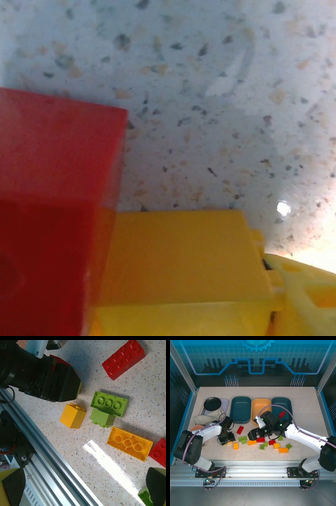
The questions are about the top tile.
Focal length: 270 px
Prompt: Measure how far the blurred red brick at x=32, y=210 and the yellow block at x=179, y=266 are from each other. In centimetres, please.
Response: 4

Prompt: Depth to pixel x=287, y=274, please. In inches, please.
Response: 3

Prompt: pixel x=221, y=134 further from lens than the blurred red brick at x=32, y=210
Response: yes

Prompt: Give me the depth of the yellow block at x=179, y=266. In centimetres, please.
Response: 6

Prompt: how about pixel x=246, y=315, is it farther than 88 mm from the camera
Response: no

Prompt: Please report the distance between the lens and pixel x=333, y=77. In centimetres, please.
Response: 7

